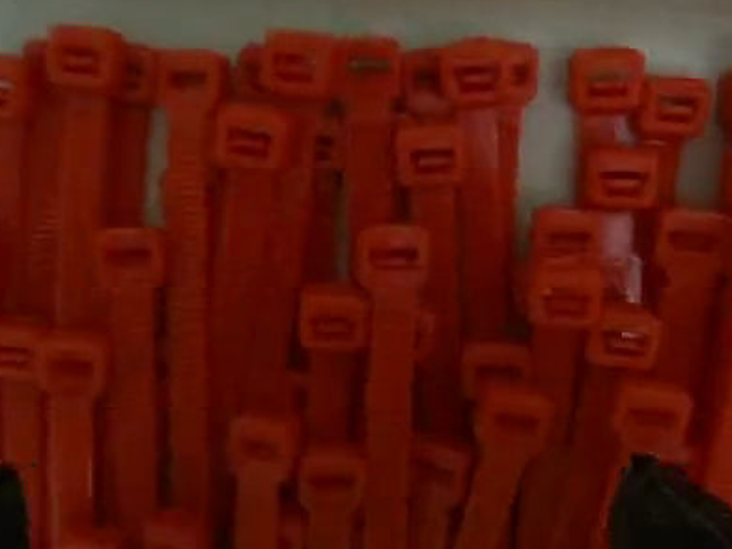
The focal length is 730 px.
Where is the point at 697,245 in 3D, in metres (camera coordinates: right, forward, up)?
(0.045, 0.103, 0.004)

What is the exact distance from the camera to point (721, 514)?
0.259 ft

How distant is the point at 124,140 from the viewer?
0.102 m

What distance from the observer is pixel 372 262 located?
10.2cm

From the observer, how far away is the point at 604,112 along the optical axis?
0.338ft

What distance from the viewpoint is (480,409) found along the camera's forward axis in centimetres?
10.4

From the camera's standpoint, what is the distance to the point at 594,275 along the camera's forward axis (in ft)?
0.322

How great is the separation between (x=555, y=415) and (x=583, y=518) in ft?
0.052

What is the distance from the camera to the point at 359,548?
4.41 inches

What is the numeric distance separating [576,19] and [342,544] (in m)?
0.082

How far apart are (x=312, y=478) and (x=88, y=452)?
1.32 inches

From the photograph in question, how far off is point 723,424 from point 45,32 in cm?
10.9

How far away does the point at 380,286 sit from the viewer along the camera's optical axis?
0.102m

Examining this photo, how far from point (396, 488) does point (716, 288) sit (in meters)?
0.053

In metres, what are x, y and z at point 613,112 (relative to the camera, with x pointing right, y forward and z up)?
(0.034, 0.103, 0.023)

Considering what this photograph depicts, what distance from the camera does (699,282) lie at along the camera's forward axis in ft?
0.339

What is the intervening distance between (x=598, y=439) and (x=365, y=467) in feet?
0.110

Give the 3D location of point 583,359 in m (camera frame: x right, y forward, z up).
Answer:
(0.030, 0.105, -0.012)
